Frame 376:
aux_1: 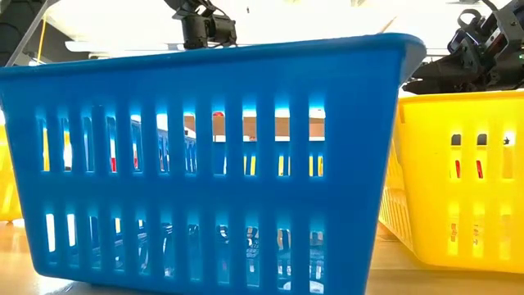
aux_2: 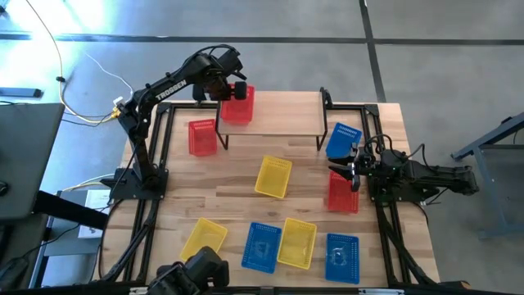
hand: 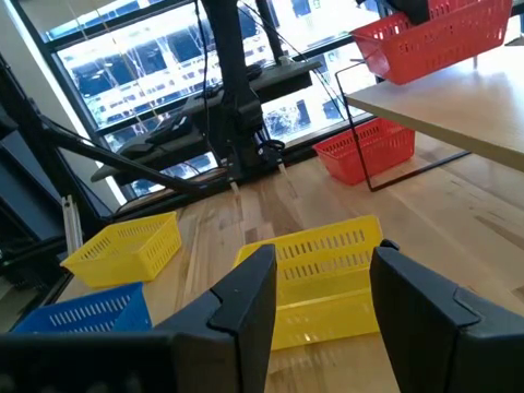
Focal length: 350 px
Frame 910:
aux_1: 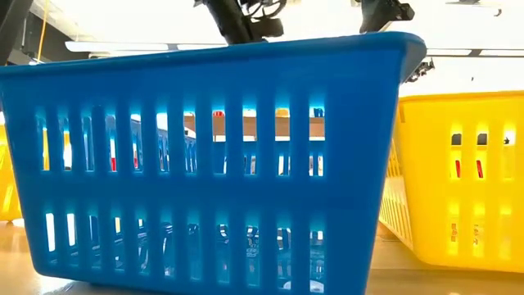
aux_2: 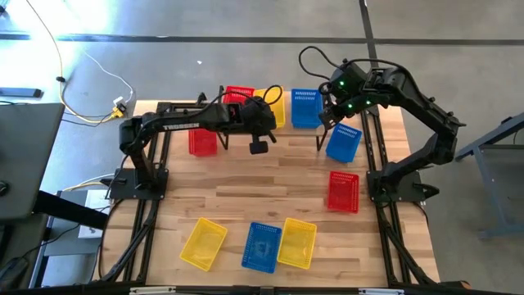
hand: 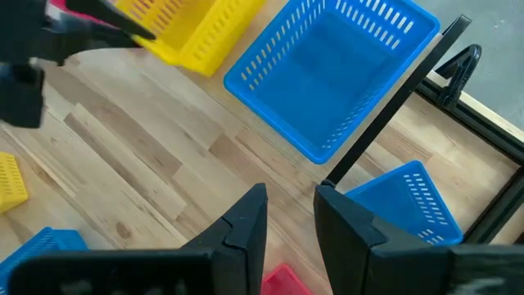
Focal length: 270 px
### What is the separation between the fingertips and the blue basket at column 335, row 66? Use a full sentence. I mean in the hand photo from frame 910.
The blue basket at column 335, row 66 is located 20.6 centimetres from the end effector's fingertips.

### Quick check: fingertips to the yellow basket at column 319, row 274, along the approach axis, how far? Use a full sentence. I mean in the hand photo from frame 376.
The yellow basket at column 319, row 274 lies ahead of the gripper tips, along the gripper axis, by 24.2 centimetres.

